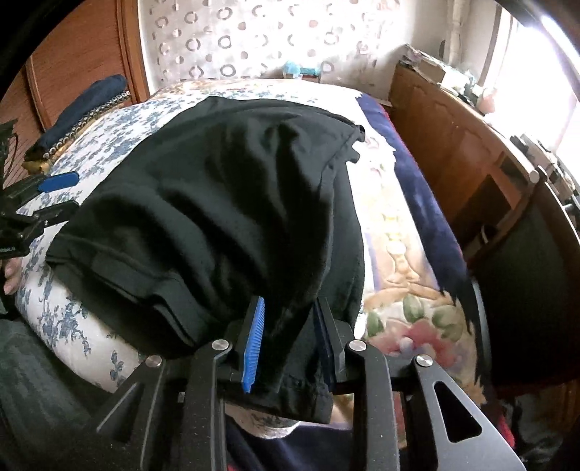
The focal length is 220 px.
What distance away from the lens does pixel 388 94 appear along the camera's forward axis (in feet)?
5.70

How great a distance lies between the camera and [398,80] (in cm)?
156.5

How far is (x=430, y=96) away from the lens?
1.20 m

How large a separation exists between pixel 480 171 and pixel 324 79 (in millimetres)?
1589

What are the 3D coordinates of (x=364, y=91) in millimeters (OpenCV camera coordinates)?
(671, -1506, 1750)

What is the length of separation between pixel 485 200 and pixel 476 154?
275 mm

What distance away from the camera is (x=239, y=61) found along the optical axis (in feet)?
5.08

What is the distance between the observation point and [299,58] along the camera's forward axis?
154.3cm

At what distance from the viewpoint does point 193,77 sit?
1.63 m

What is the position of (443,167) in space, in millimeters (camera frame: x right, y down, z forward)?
(990, -535, 1220)

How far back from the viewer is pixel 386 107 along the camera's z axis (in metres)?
1.79

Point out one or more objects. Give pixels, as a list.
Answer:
- floral blanket [396, 253]
- black garment [224, 202]

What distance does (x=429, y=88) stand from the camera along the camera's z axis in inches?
46.93
